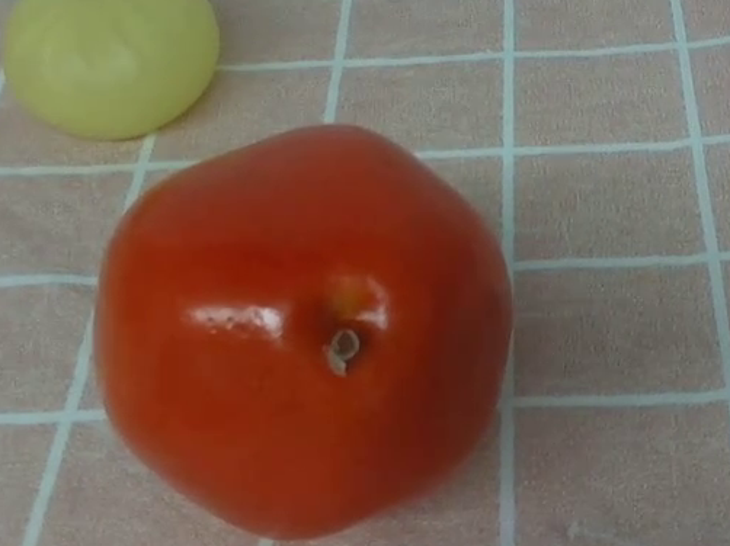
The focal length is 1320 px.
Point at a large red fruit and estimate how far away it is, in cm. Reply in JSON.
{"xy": [301, 330], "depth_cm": 21.7}
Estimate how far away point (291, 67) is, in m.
0.376
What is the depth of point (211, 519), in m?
0.273
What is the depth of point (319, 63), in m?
0.376
